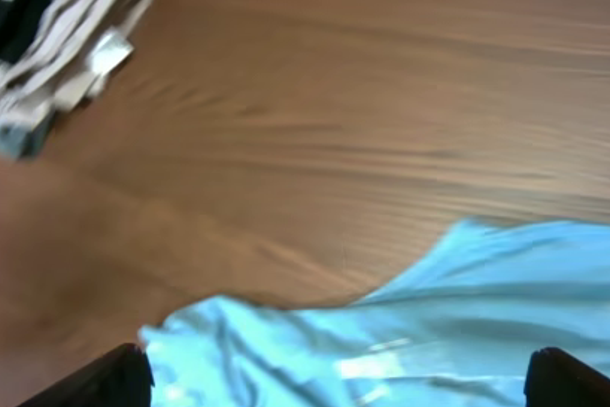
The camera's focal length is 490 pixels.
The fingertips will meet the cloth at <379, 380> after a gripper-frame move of 0.03 metres right, 0.23 metres down and 0.23 metres forward.
